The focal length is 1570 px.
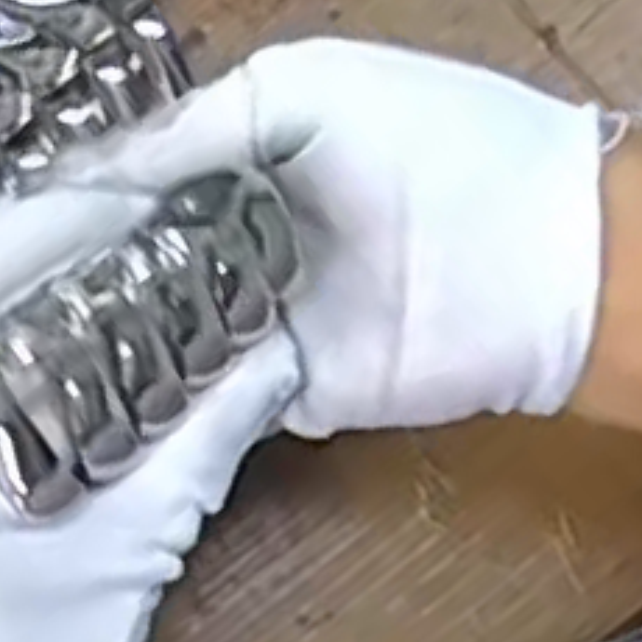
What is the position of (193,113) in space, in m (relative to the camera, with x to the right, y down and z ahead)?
(-0.026, -0.043, 0.325)

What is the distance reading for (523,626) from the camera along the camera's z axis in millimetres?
414

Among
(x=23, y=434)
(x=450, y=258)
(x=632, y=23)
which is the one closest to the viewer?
(x=23, y=434)

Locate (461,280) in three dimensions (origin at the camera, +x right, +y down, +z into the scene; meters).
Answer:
(0.028, -0.008, 0.313)

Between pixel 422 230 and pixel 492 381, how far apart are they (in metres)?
0.04

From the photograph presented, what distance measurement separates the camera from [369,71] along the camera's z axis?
12.41 inches

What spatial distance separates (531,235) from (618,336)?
0.03 meters

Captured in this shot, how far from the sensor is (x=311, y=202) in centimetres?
32.2

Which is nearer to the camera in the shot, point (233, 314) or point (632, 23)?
point (233, 314)

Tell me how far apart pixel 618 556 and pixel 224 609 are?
0.10 meters

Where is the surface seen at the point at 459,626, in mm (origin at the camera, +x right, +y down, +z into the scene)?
(35, 77, 412)

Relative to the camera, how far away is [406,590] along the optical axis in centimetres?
41.1

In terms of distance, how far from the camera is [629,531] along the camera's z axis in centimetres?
41.8

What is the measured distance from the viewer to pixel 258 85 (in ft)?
1.05

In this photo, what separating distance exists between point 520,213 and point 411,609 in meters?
0.14

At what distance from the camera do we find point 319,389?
330 mm

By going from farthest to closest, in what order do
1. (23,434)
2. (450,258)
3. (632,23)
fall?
1. (632,23)
2. (450,258)
3. (23,434)

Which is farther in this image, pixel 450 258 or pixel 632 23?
pixel 632 23

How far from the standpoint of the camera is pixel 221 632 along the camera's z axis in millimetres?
399

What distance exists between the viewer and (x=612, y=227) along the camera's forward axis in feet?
1.04

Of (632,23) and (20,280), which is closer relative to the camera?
(20,280)

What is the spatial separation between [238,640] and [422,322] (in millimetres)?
124

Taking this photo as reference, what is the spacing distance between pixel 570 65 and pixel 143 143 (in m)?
0.16
